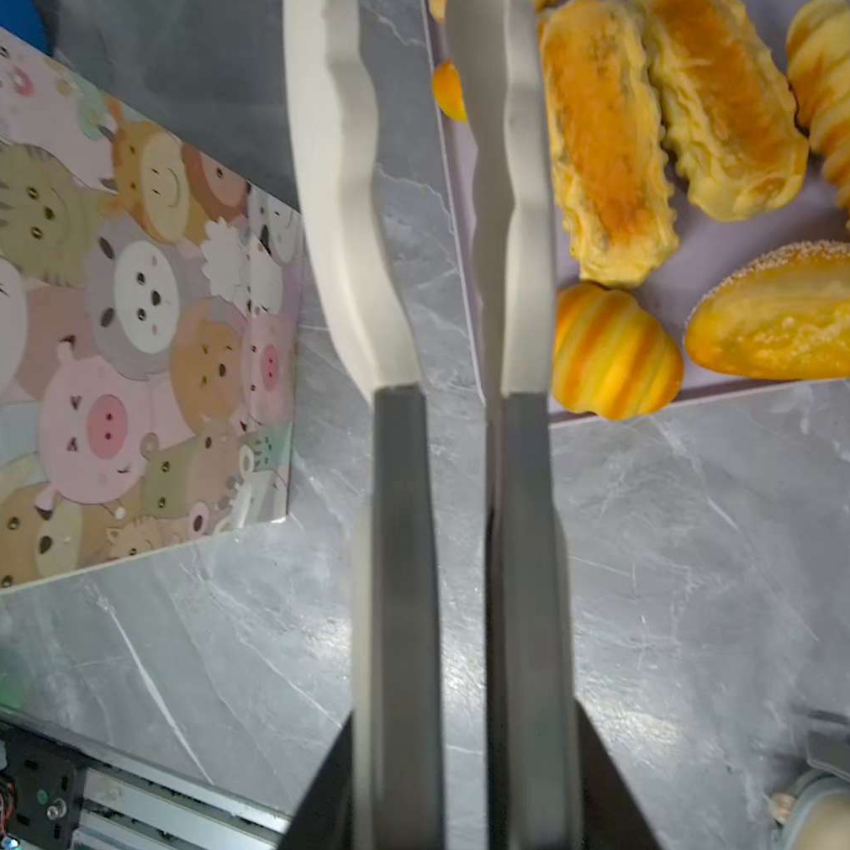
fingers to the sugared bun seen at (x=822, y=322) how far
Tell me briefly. 0.260 metres, roughly.
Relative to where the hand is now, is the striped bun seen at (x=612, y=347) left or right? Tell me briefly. I'd say right.
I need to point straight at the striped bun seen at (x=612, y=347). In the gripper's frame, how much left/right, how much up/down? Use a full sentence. Move the gripper 0.081 metres to the right and 0.023 metres down.
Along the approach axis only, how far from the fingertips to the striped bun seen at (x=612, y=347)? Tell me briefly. Something like 0.217 metres.
